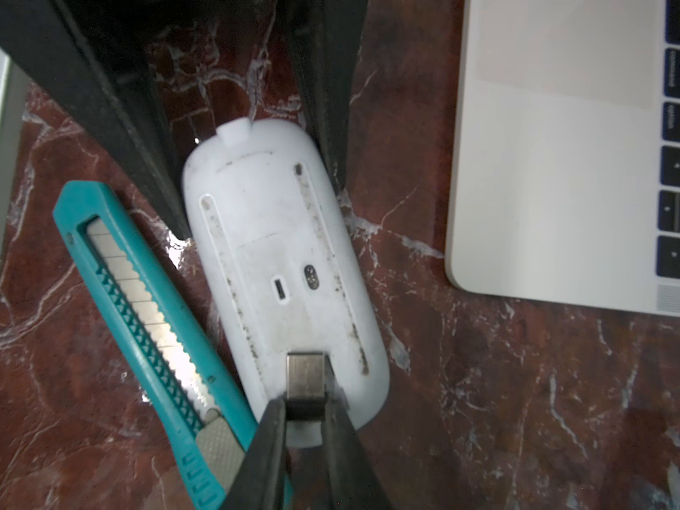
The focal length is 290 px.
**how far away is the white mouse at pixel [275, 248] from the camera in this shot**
approximately 9.6 cm

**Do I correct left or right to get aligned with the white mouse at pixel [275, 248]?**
left

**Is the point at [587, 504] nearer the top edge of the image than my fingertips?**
no

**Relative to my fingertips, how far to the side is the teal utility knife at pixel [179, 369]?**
left by 5.0 cm

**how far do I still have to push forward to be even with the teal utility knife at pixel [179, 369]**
approximately 1.8 cm

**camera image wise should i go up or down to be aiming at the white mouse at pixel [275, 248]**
up

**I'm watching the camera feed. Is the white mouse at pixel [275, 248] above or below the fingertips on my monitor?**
above

